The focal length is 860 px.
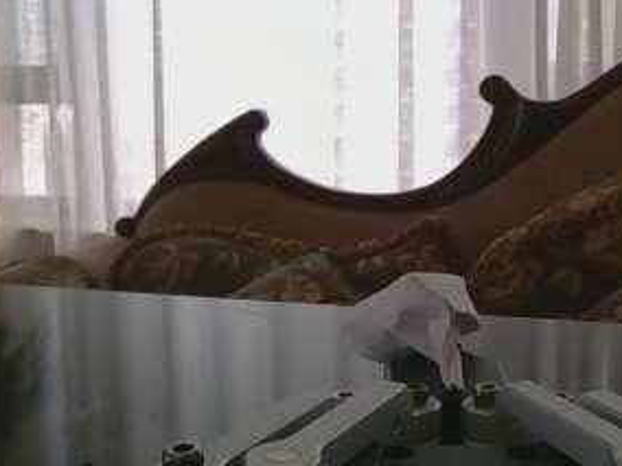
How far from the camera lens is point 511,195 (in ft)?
5.680

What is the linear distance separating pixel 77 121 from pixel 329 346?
7.628ft

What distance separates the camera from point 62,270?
1.707 meters

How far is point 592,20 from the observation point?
7.278 ft

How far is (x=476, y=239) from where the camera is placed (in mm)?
1658

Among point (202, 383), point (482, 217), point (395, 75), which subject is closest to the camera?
point (202, 383)

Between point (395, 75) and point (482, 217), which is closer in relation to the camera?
point (482, 217)

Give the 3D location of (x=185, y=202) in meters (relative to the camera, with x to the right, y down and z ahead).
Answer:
(-0.276, -0.072, 1.953)

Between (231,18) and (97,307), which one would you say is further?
(231,18)

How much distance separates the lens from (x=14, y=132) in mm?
2821

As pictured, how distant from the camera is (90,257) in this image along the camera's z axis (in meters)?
1.801

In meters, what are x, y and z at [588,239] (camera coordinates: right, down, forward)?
(0.493, 0.011, 1.484)

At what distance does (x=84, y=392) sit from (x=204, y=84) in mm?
2155

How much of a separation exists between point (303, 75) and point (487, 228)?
96.2 centimetres

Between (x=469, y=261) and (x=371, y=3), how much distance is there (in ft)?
3.402

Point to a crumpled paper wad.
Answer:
[412,320]

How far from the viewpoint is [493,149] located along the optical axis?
177.8cm

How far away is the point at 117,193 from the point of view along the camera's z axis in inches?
106.55
